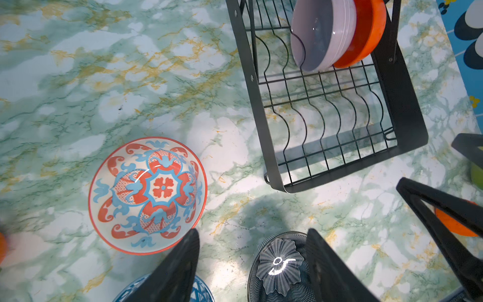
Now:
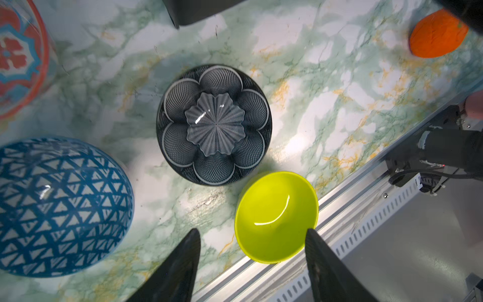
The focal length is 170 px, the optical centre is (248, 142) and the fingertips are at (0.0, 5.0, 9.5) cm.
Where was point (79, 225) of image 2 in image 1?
out of view
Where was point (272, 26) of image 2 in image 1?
[328, 187]
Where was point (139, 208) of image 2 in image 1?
out of view
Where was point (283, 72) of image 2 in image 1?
[333, 223]
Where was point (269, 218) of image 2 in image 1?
out of view
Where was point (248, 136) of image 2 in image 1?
[304, 282]
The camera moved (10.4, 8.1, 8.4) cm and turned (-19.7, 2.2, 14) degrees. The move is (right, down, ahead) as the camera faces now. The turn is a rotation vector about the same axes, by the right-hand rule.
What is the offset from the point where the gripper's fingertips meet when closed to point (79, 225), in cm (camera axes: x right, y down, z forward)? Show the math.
Match in image 1: out of view, so can't triangulate
Depth by eye ≈ 17.4 cm
Right of the camera ≈ -17.5 cm
Down from the camera ≈ 8.0 cm
From the fingertips = (right, down, depth) - fingertips = (-17.5, 8.0, 17.4) - (0.0, 5.0, 9.5) = (-17.5, 3.0, 7.9) cm
Between the fingers? no
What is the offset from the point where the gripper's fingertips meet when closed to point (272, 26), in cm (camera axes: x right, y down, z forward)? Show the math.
Match in image 1: (328, 187)
Lens distortion: small, but non-square pixels can throw off triangulation
Depth by eye ≈ 23.2 cm
Right of the camera ≈ 3.1 cm
Down from the camera ≈ -14.9 cm
From the fingertips = (right, down, depth) - fingertips = (3.1, -14.9, 23.2) - (0.0, 5.0, 9.5) = (3.1, -19.9, 13.7) cm
Between the fingers? no
